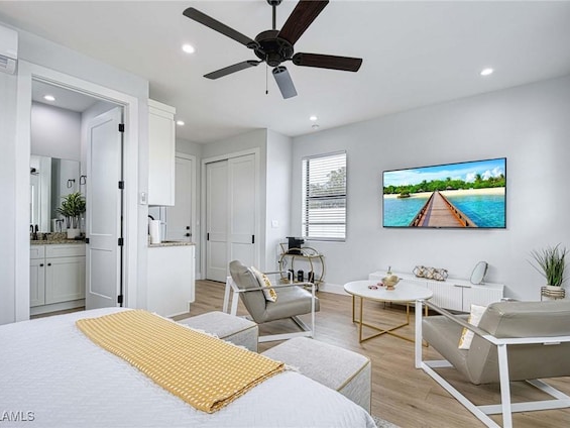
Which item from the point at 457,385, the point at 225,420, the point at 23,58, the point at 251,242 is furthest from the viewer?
the point at 251,242

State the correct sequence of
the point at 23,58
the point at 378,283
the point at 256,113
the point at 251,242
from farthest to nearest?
the point at 251,242 > the point at 256,113 > the point at 378,283 > the point at 23,58

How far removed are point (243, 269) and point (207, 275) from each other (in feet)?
11.8

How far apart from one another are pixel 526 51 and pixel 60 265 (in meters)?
5.80

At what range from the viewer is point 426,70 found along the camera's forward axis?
3132mm

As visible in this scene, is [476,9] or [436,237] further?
[436,237]

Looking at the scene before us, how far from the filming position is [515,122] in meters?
3.51

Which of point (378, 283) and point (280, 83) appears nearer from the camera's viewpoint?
point (280, 83)

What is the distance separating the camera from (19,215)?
2.53 m

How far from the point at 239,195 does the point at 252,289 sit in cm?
304

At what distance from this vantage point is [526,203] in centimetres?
342

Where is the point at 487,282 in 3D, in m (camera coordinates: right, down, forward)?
(2.50, 0.84, 3.63)

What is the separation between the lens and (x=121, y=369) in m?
1.13

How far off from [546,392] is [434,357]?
2.45ft

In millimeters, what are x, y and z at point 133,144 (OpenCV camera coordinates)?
(-1687, -772, 3326)

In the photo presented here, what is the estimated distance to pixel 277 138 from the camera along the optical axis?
17.8 feet

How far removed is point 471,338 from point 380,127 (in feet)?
11.2

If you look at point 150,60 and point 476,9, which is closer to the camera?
point 476,9

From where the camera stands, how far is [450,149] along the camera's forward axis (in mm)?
3969

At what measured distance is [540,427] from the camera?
1.70m

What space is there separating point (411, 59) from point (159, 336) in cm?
318

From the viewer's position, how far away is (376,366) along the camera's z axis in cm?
245

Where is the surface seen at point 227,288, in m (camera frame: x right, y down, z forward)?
(-0.59, 0.77, 3.08)
